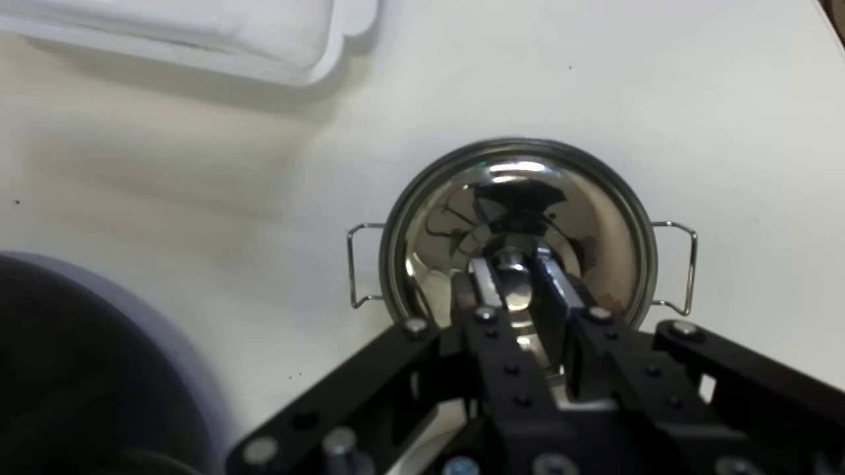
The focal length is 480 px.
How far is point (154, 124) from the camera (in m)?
0.220
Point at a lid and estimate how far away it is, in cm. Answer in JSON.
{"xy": [511, 190], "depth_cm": 18.3}
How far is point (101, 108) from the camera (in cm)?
22.1
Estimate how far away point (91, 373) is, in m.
0.209
